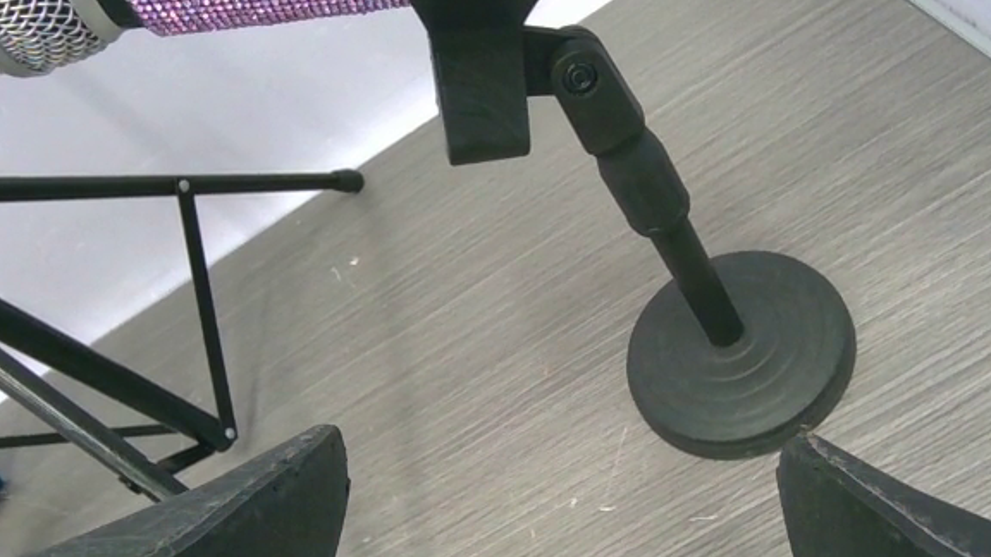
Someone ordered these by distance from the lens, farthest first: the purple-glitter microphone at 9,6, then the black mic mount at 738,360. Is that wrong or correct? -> wrong
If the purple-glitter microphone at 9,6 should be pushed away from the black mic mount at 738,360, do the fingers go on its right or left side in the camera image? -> right
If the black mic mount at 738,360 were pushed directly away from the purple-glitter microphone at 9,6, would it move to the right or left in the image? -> right
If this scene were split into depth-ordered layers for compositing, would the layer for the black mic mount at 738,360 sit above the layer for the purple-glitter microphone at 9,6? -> no
